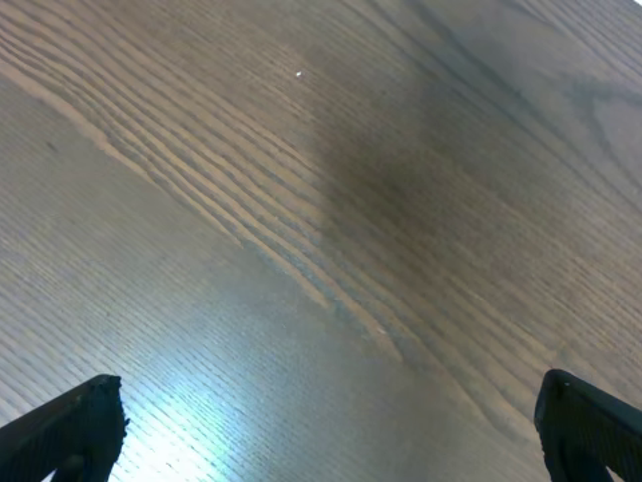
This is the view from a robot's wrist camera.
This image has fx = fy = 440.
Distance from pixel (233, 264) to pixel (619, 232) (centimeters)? 29.3
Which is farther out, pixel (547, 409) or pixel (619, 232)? pixel (619, 232)
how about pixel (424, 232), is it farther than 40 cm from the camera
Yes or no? no
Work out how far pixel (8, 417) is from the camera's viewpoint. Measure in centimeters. 28.0
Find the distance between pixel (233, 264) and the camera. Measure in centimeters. 30.5
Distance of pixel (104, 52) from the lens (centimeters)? 31.7
